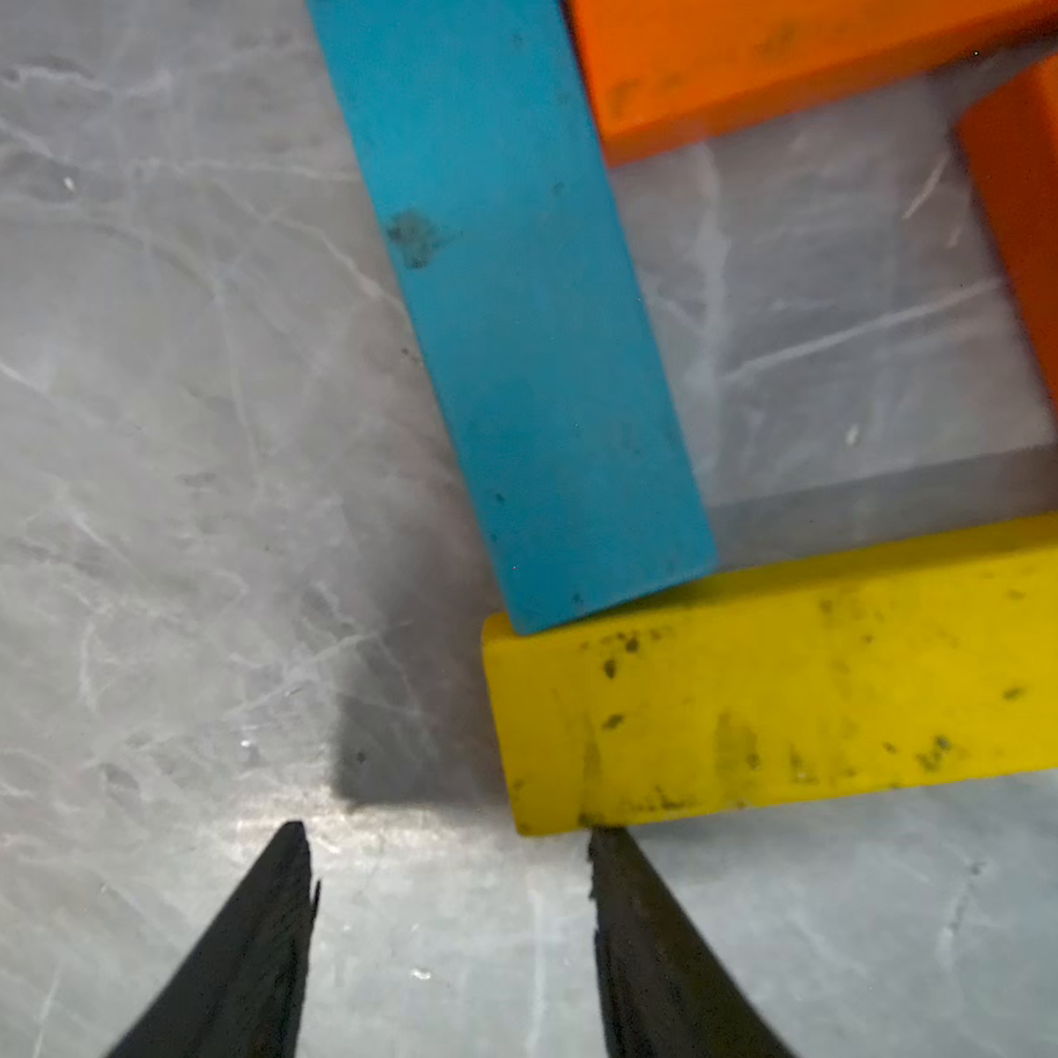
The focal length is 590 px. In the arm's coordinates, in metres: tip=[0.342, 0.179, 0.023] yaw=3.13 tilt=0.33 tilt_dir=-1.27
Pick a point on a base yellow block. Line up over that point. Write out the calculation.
Base yellow block: pixel (842, 668)
Going straight down, the gripper lands at: (463, 812)
Offset right in the image ~ 0.054 m
Offset up in the image ~ 0.033 m
Image right, in the arm's axes = (cos(yaw), sin(yaw)) = (cos(3.13), sin(3.13)) = (-1.000, 0.012)
Image up, in the arm's axes = (-sin(yaw), cos(yaw)) = (-0.012, -1.000)
Move = offset right * image right + offset up * image up = 0.054 * (-1.000, 0.012) + 0.033 * (-0.012, -1.000) = (-0.054, -0.032) m
Target = tip + move = (0.342, 0.179) + (-0.054, -0.032) = (0.288, 0.147) m
Distance to move = sqrt((-0.054)**2 + (-0.032)**2) = 0.063 m
Lined up to begin with (within 0.02 m)? 0.063 >= 0.02, so no
